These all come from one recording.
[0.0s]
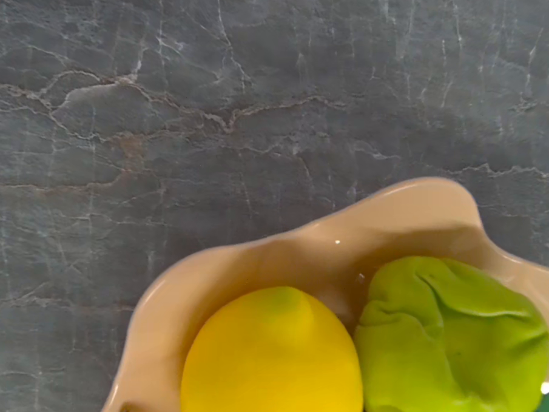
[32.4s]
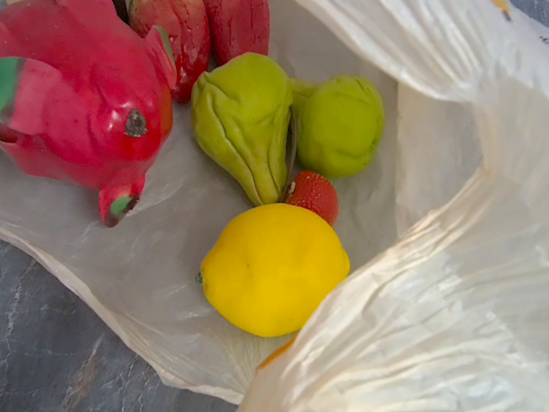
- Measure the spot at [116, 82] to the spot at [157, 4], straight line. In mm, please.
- 122 millimeters
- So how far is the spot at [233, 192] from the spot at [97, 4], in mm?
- 130 millimeters
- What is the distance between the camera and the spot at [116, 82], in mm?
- 187 millimeters
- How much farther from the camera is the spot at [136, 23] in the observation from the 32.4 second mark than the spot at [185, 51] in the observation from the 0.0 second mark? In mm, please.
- 88 millimeters
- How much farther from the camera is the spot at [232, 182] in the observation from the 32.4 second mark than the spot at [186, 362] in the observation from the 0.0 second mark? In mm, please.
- 154 millimeters
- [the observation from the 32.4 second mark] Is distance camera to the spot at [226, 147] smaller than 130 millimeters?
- no
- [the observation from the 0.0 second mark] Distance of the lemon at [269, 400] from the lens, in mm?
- 120 millimeters
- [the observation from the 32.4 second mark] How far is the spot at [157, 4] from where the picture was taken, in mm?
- 285 millimeters
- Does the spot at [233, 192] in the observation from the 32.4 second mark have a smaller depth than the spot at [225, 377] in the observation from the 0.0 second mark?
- no
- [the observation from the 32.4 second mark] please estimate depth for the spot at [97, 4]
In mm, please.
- 206 millimeters
